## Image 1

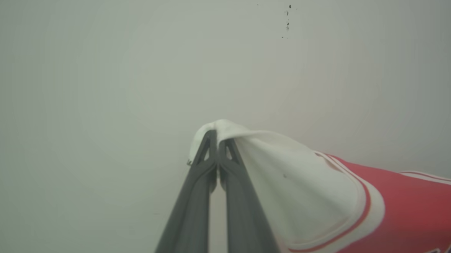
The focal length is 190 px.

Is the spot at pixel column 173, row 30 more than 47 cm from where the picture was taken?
no
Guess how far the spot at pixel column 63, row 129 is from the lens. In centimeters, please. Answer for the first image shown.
From where the picture was taken, the spot at pixel column 63, row 129 is about 31.9 cm away.
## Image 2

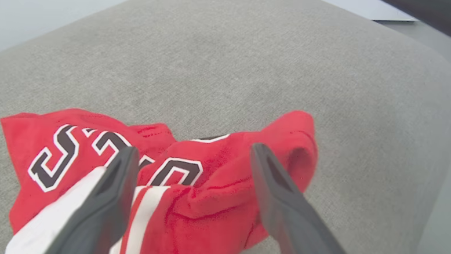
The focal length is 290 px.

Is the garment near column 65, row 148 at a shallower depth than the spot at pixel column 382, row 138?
yes
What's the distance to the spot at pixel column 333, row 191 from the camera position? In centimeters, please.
The distance from the camera to the spot at pixel column 333, row 191 is 25.1 cm.
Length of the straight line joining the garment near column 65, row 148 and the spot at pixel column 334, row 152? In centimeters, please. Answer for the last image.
The estimated distance from the spot at pixel column 334, row 152 to the garment near column 65, row 148 is 23.2 cm.
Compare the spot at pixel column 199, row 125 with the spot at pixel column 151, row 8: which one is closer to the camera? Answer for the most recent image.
Comparing the spot at pixel column 199, row 125 and the spot at pixel column 151, row 8, the smaller distance from the camera belongs to the spot at pixel column 199, row 125.
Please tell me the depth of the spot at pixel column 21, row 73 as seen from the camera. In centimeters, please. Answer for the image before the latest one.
The spot at pixel column 21, row 73 appears at a camera distance of 31.7 cm.
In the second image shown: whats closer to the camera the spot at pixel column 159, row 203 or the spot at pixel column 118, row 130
Of the spot at pixel column 159, row 203 and the spot at pixel column 118, row 130, nearest the camera position is the spot at pixel column 159, row 203.
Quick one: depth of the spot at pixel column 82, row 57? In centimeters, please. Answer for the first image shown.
Along the camera's viewing axis, the spot at pixel column 82, row 57 is 32.7 cm out.
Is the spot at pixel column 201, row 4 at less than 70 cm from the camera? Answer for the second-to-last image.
yes
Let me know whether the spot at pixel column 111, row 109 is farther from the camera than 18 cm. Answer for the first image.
yes
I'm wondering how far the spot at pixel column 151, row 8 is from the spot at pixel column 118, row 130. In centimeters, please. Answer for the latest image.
The straight-line distance between the spot at pixel column 118, row 130 and the spot at pixel column 151, row 8 is 30.5 cm.
